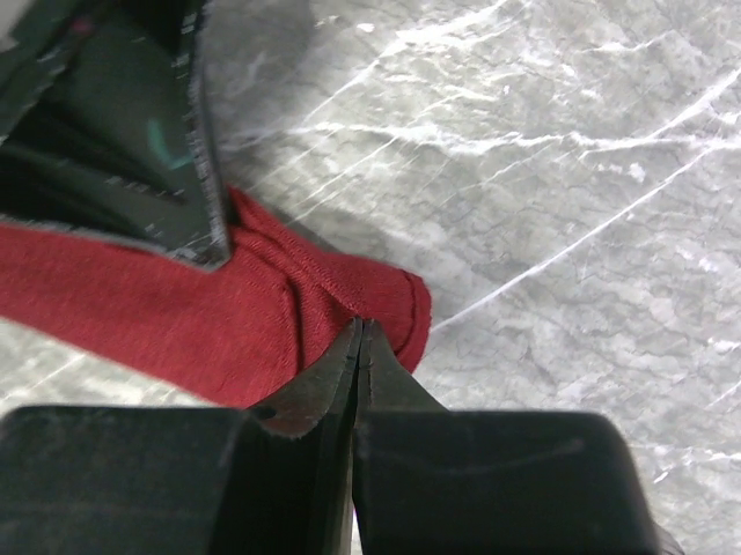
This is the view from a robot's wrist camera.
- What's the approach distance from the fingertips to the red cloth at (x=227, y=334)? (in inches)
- 0.7 inches.
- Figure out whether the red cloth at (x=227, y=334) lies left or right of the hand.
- Left.
